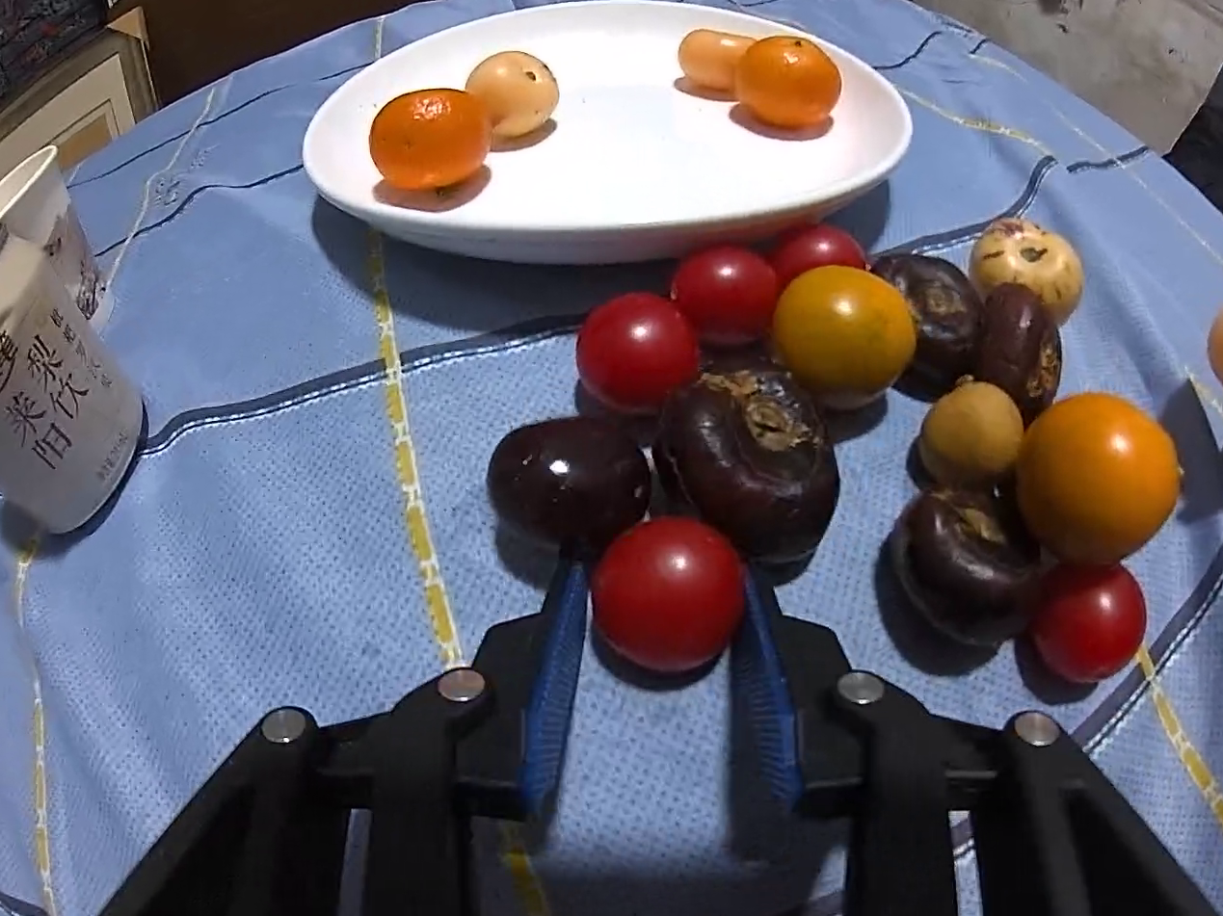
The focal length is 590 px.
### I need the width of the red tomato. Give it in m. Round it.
0.03 metres

